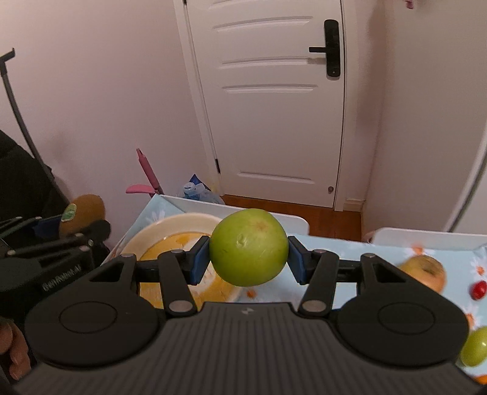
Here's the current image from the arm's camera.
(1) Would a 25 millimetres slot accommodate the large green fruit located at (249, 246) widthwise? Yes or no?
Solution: no
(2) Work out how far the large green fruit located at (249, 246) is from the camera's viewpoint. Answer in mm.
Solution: 112
